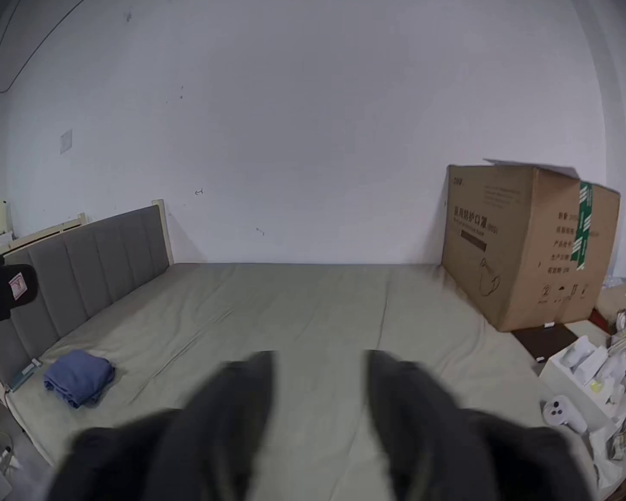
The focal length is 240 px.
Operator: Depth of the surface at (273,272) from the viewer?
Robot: 111.0 centimetres.
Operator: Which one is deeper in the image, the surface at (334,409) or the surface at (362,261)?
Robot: The surface at (362,261).
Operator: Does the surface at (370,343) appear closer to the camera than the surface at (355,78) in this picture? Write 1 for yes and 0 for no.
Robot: 1
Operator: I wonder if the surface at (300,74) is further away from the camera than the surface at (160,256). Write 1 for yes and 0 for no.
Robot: 0
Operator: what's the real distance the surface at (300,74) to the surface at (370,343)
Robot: 113.6 centimetres.
